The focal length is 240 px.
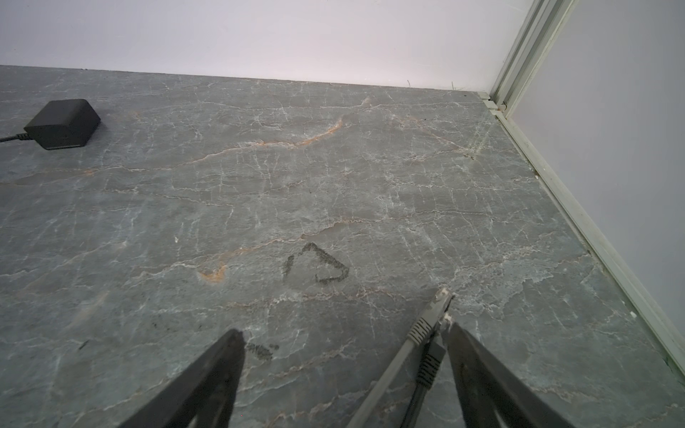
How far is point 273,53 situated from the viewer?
36.5 cm

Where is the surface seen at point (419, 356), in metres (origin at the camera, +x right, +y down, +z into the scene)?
(0.046, 0.089, 0.151)

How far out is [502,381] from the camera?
2.65 inches

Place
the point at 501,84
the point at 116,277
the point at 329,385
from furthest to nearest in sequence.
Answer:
the point at 501,84, the point at 116,277, the point at 329,385

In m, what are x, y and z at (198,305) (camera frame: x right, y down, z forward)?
(-0.100, 0.063, 0.163)

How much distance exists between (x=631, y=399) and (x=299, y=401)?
19.7 cm

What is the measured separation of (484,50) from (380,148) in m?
0.255

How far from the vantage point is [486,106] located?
355mm

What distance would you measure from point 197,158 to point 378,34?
296 mm

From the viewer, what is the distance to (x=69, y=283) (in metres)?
0.167

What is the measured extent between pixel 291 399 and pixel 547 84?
17.88 inches

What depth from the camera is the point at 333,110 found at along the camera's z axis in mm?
324

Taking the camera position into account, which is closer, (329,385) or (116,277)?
(329,385)

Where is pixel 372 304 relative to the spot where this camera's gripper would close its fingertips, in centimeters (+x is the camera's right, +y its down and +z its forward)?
(1.9, 1.5, 7.5)

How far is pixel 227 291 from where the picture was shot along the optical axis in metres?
0.170

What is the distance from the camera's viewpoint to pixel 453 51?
0.373m

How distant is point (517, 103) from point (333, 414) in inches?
18.28

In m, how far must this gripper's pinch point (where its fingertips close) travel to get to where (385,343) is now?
0.073

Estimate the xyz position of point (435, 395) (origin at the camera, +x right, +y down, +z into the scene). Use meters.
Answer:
(0.052, 0.103, 0.140)

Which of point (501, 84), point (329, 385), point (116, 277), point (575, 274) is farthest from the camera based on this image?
point (501, 84)

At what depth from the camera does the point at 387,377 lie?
0.465 feet

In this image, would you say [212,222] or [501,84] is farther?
[501,84]

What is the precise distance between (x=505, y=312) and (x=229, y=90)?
40.0 cm

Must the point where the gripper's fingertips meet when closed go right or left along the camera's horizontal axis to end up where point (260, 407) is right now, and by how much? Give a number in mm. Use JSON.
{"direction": "left", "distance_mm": 46}

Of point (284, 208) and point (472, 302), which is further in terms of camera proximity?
point (284, 208)

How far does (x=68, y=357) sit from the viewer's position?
141mm

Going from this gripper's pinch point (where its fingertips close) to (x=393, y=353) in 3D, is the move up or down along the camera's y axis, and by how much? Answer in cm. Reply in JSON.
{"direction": "down", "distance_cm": 3.7}
